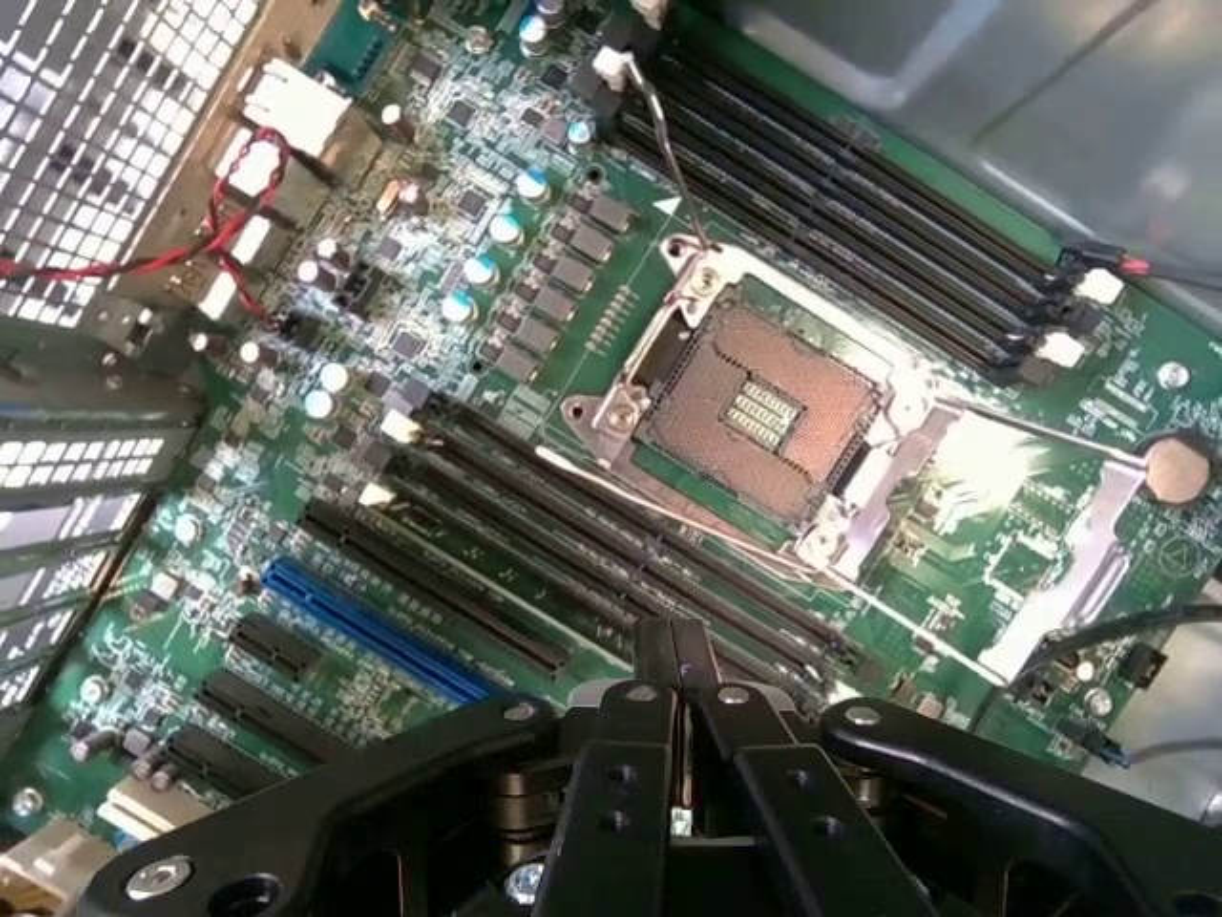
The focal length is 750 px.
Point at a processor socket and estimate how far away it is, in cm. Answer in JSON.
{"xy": [755, 402], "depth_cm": 22.4}
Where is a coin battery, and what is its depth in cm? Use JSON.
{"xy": [1179, 469], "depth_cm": 21.8}
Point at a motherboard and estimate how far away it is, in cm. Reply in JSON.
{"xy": [442, 251], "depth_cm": 22.3}
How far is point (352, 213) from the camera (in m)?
0.22
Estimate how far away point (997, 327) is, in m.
0.22
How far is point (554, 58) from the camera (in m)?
0.22
